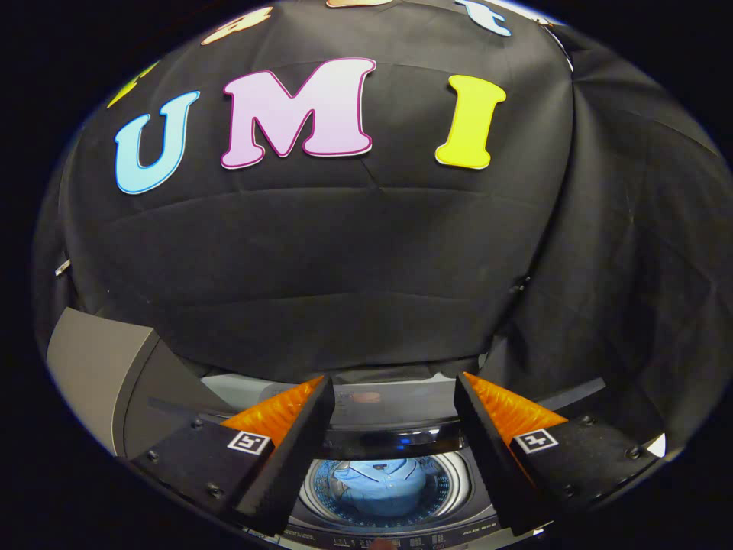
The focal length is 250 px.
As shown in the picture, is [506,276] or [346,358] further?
[346,358]

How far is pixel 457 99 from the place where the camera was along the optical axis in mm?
386

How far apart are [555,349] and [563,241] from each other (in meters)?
0.415

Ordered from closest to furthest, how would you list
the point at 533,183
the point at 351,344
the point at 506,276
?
the point at 533,183, the point at 506,276, the point at 351,344

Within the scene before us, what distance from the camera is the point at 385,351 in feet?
2.993

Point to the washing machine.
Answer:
[391, 527]

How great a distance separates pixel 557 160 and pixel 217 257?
1.014 metres

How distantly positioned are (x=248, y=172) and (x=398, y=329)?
0.725m

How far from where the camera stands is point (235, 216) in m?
0.539

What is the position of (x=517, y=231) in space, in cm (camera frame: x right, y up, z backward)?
(44.2, 15.4, -62.0)

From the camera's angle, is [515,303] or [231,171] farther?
[515,303]

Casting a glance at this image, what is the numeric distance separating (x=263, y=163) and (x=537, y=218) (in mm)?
767

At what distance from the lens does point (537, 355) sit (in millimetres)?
687

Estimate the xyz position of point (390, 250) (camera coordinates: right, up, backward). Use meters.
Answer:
(0.063, 0.073, -0.645)

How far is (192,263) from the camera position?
1.924ft

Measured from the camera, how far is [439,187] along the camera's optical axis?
0.542 meters

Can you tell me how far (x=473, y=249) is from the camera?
2.156ft

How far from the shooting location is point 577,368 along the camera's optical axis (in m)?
0.501
